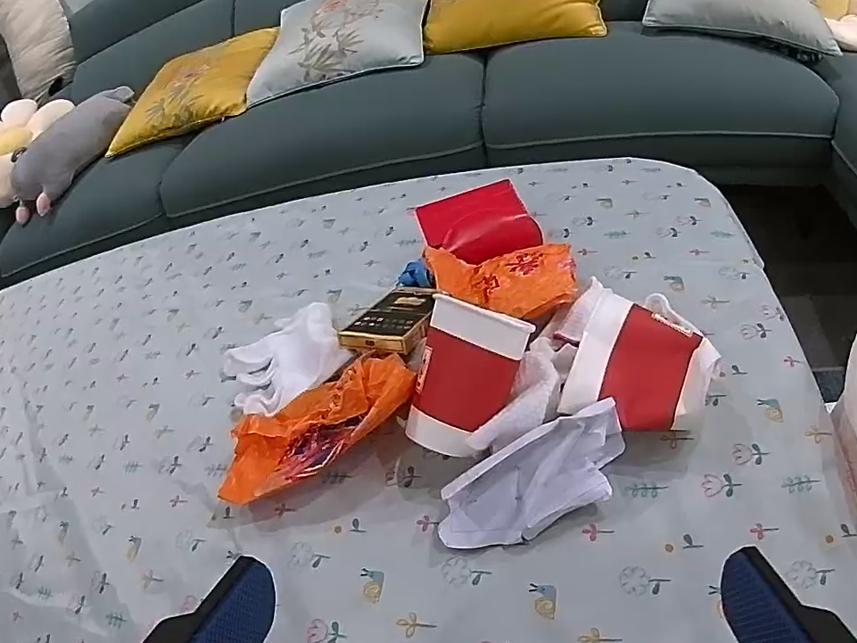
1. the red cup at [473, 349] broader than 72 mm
No.
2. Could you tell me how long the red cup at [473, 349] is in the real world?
85 mm.
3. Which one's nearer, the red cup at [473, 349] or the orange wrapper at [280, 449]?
The red cup.
